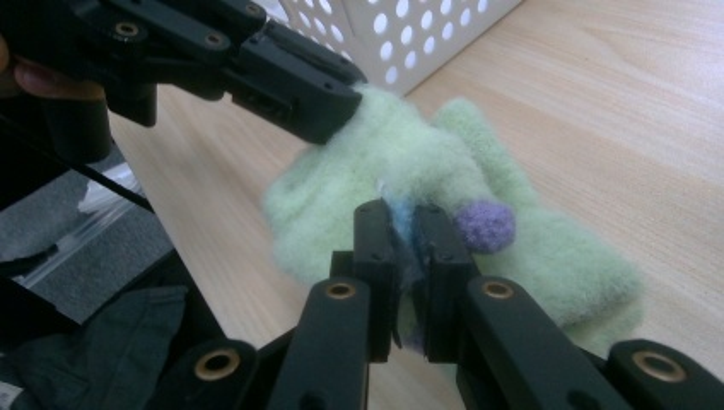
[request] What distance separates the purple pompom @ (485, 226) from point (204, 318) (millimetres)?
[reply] 238
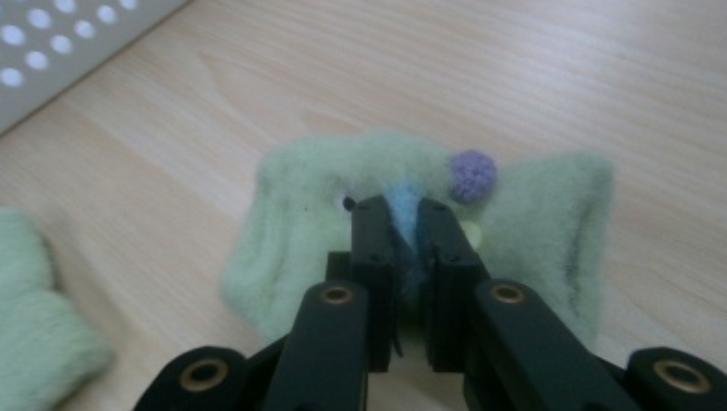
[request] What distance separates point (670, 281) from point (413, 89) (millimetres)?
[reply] 135
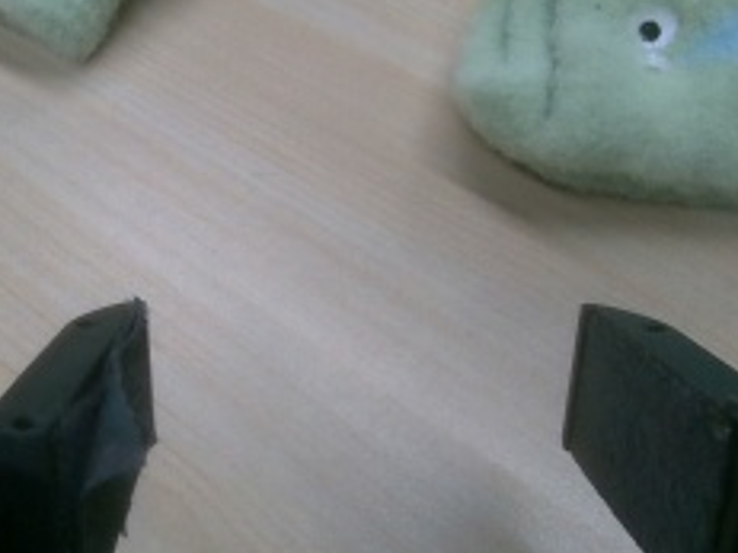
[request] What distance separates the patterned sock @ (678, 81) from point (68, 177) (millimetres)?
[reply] 141
